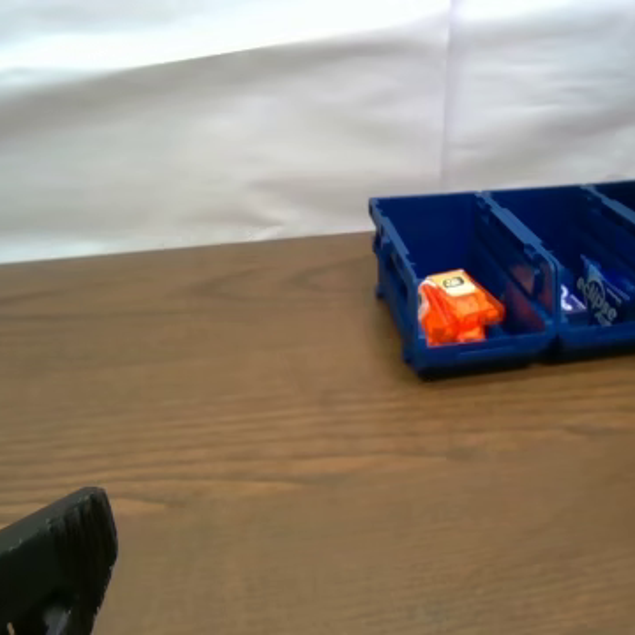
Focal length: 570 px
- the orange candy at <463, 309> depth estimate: 16.1 in
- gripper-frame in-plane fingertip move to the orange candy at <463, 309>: Right by 1.6 in and down by 4.0 in
